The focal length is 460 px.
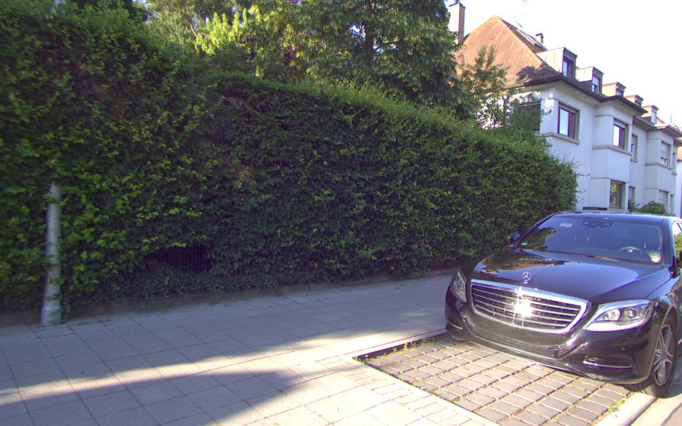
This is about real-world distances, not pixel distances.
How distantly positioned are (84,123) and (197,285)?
2.24 meters

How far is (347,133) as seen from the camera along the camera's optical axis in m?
6.97

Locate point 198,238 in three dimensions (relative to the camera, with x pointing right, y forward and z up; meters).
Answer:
(-1.75, 5.63, -0.30)

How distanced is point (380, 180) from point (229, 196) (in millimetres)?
2613

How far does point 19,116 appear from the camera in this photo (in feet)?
14.0

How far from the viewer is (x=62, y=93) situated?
179 inches

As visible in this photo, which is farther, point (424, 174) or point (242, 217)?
point (424, 174)

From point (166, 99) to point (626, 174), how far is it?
25.6 meters

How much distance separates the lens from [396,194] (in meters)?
7.93

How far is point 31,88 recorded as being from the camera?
14.3 ft

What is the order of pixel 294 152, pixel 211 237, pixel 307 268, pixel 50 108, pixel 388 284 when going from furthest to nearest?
pixel 388 284, pixel 307 268, pixel 294 152, pixel 211 237, pixel 50 108

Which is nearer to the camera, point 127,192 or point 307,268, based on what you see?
point 127,192

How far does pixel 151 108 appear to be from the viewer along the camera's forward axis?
202 inches

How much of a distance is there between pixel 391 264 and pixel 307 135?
296 cm

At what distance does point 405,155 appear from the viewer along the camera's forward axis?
25.7ft

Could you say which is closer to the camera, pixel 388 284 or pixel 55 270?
pixel 55 270

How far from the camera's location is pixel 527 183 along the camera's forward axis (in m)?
11.2

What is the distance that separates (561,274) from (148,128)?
447cm

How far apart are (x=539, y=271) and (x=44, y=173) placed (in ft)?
16.0

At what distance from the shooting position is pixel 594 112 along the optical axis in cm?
2303

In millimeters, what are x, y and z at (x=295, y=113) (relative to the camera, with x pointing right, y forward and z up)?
(-645, 6407, 1330)

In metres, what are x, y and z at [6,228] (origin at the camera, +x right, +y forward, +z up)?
(-3.20, 4.33, -0.14)

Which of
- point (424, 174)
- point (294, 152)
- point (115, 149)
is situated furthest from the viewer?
point (424, 174)
